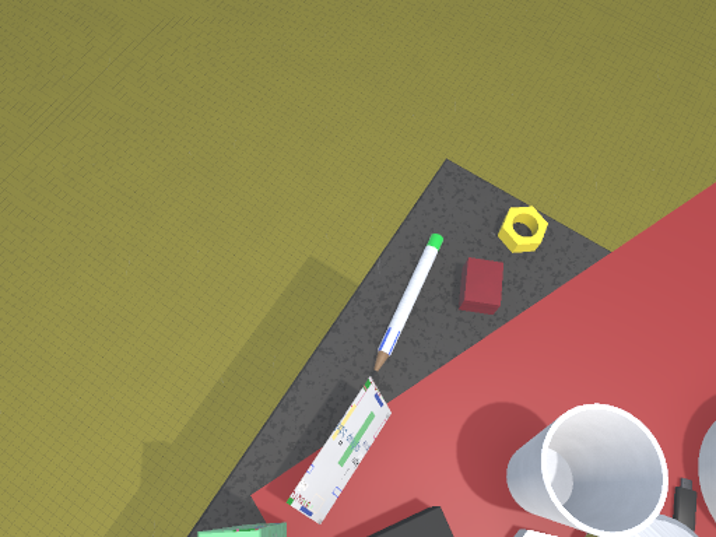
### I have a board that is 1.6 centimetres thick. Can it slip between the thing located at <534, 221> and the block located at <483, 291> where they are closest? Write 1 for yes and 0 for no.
1

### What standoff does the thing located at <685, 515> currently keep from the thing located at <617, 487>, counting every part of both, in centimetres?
6.8 centimetres

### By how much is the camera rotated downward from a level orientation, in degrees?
69°

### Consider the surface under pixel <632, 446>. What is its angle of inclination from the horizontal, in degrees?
84°

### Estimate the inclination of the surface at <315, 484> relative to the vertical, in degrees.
20°

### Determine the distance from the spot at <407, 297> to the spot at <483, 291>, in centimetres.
5.7 centimetres

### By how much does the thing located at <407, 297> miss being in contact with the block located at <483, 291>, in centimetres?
2.3 centimetres

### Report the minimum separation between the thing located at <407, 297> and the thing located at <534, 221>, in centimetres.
4.6 centimetres

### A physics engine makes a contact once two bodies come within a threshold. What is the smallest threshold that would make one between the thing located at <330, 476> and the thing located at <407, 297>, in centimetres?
1.4 centimetres

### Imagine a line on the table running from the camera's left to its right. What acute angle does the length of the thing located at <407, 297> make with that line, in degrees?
65°

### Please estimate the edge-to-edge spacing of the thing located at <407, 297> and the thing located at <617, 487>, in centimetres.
11.1 centimetres

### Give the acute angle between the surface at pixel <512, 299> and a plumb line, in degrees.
90°

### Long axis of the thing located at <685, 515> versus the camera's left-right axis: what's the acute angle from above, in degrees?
76°

